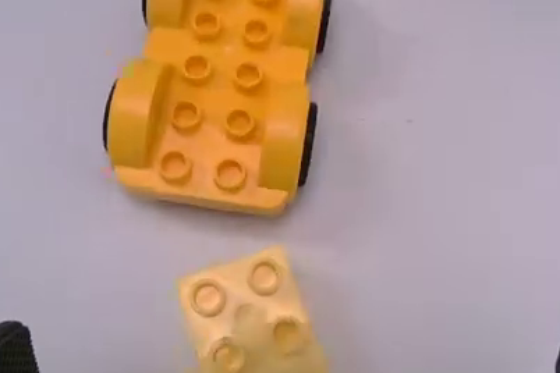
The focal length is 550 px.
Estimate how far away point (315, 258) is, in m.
0.174
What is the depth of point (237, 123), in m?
0.165
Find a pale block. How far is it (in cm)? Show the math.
Pixel: (252, 348)
Edges: (199, 369), (311, 330)
Size in the image = √((311 − 199)² + (369 − 330)²) = 119 px
True size ≈ 3.2 cm
Distance from the camera = focal length × true size ÷ size in the image = 550 × 3.2 ÷ 119 = 14.8 cm
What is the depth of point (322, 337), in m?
0.165
